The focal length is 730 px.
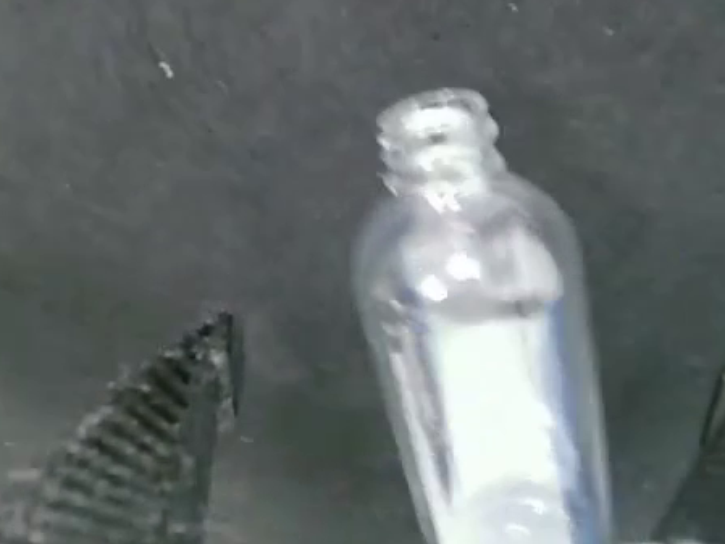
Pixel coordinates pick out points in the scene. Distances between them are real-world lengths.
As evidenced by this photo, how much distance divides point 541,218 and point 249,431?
0.093 meters

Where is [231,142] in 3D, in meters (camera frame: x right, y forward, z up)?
(-0.028, 0.152, 0.027)

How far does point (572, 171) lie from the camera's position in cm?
15.2

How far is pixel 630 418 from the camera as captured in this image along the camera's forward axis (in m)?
0.183

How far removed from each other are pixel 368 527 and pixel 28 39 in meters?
0.149

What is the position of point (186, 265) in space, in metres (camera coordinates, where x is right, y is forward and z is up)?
(-0.041, 0.167, 0.001)

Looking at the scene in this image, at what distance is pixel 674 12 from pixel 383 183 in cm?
6.2

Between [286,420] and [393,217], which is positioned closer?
[393,217]

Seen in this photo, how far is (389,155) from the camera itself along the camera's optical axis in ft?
0.495

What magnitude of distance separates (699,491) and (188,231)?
11.3 centimetres

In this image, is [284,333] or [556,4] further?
[284,333]

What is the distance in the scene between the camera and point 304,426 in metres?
0.189

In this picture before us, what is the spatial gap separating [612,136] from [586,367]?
0.175 ft

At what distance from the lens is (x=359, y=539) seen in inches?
8.18

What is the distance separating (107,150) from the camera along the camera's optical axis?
15.4 centimetres

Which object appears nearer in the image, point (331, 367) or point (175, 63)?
point (175, 63)

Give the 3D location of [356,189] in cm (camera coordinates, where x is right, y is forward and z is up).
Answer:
(-0.1, 15.6, 1.8)

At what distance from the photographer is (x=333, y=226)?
0.160 m

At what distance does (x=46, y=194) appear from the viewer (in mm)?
159

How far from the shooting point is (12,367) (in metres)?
0.184

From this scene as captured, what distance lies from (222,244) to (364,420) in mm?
59
